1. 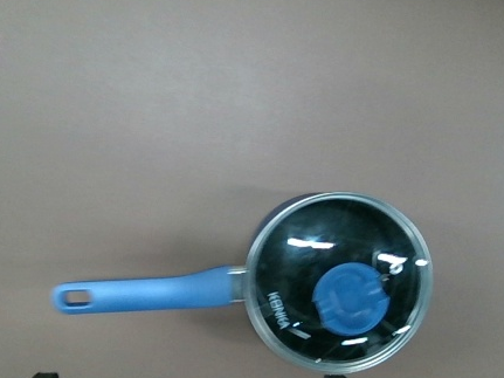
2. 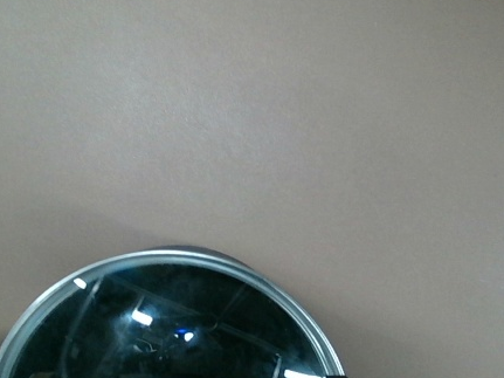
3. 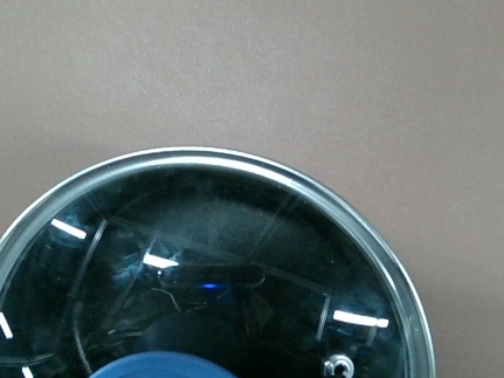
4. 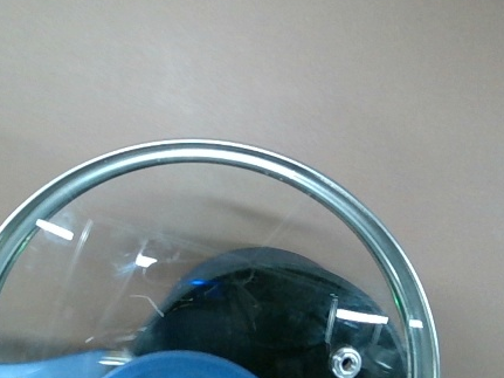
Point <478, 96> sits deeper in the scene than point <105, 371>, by 9 centimetres.
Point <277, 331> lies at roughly 20 centimetres from the camera.
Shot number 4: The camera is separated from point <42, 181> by 32 centimetres.
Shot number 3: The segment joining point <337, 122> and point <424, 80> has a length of 5 centimetres.
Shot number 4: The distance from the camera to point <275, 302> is 20 centimetres.
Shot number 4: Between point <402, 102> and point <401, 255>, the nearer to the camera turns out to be point <401, 255>.
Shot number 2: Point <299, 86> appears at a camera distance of 30 centimetres.
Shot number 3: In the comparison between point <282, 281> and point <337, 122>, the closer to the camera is point <282, 281>.
